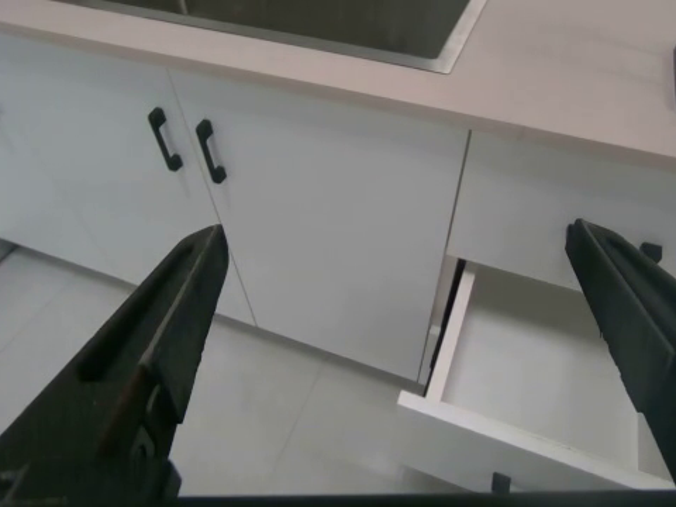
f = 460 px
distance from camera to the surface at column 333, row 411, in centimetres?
The surface at column 333, row 411 is at a depth of 106.6 centimetres.

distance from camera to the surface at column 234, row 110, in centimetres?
The surface at column 234, row 110 is at a depth of 61.6 centimetres.

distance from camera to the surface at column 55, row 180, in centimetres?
The surface at column 55, row 180 is at a depth of 93.5 centimetres.

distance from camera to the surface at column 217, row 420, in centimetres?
The surface at column 217, row 420 is at a depth of 106.7 centimetres.

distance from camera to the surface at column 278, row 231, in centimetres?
The surface at column 278, row 231 is at a depth of 77.5 centimetres.

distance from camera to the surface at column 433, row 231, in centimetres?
The surface at column 433, row 231 is at a depth of 63.8 centimetres.

